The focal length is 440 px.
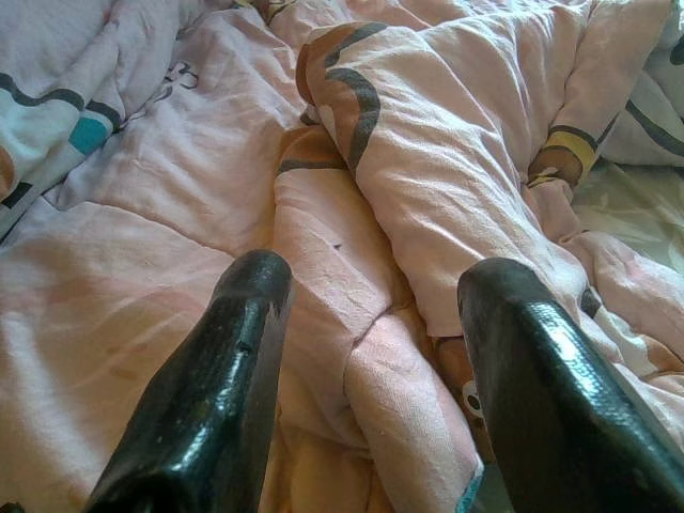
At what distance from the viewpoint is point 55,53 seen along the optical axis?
26.1cm

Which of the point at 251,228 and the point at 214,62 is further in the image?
the point at 214,62

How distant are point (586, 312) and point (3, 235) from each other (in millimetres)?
305

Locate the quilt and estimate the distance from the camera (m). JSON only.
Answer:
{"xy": [428, 160], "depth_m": 0.196}

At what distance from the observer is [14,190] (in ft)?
0.73

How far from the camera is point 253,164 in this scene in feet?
0.86

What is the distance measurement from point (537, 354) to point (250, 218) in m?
0.19

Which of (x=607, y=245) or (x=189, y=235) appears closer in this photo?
(x=189, y=235)

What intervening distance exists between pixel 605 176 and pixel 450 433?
31.2cm

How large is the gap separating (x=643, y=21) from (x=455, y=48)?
0.13 m

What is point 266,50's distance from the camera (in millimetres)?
381

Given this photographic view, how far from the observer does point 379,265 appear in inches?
7.21

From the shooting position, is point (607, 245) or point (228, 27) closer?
point (607, 245)

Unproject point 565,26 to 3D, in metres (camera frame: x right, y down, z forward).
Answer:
(0.154, -0.159, 0.294)

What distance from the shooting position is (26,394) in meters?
0.17

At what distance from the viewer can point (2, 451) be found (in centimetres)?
16.5

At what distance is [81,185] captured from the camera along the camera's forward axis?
0.25 meters

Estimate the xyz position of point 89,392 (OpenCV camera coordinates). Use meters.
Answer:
(-0.102, 0.055, 0.172)
